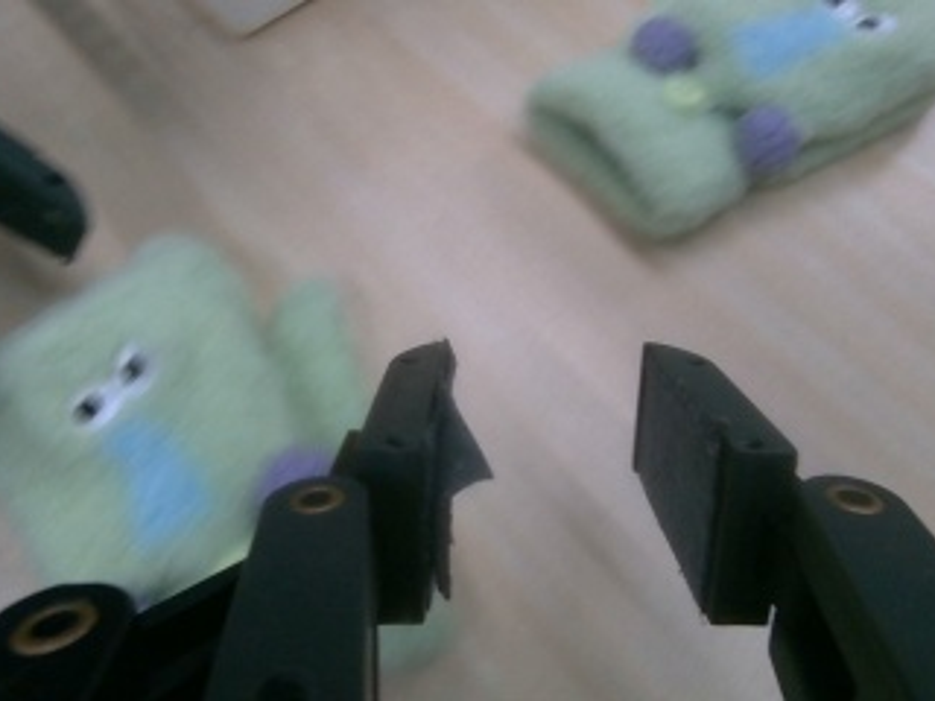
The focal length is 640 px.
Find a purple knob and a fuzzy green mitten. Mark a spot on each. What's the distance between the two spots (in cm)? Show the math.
Purple knob: at (667, 42), depth ≈ 17.0 cm
Fuzzy green mitten: at (749, 89), depth ≈ 16.0 cm
Offset in the image plane ≈ 2.4 cm
Depth offset = 17.0 − 16.0 = 1.0 cm
Distance = √(offset in the image plane² + depth offset²) = √(2.4² + 1.0²) = 2.6 cm
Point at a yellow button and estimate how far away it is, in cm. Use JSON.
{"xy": [682, 86], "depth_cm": 16.6}
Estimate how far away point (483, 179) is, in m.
0.179
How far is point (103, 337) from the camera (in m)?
0.132
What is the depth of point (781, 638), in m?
0.070
